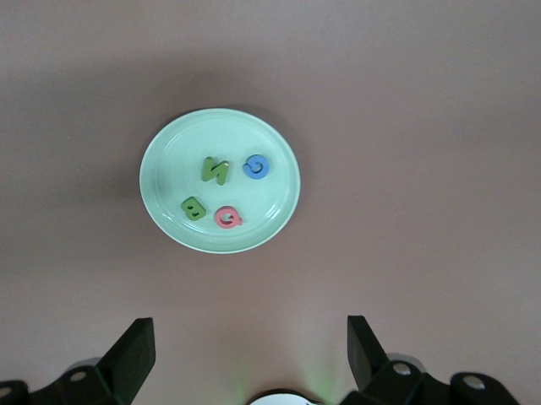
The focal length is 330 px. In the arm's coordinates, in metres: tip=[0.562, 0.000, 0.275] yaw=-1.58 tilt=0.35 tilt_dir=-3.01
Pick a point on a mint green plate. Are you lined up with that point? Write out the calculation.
Mint green plate: at (224, 134)
Going straight down, the gripper lands at: (249, 152)
Error right in the picture ≈ -0.029 m
Error up in the picture ≈ 0.025 m
Picture right, in the arm's axes = (cos(yaw), sin(yaw)) = (cos(-1.58), sin(-1.58)) = (-0.009, -1.000)
Picture up, in the arm's axes = (-sin(yaw), cos(yaw)) = (1.000, -0.009)
Move = error right · picture right + error up · picture up = -0.029 · (-0.009, -1.000) + 0.025 · (1.000, -0.009) = (0.025, 0.029) m
Goal = tip + move = (0.562, 0.000) + (0.025, 0.029) = (0.587, 0.029) m
Length of the move = √(0.025² + 0.029²) = 0.038 m
Lined up (within 0.02 m)? 0.038 ≥ 0.02, so no
